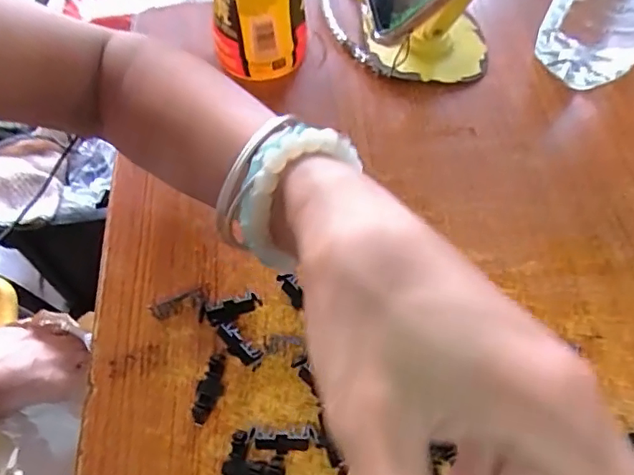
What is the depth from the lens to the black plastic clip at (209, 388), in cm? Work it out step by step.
Edges: (225, 356), (193, 421)
Physical span across the line of sight ≈ 3.9 cm
Span in pixels = sqrt((225 - 193)^2 + (421 - 356)^2) = 72 px
Focal length ≈ 540 px
Distance from the camera = focal length * physical span / span in pixels = 540 * 3.9 / 72 = 29.2 cm
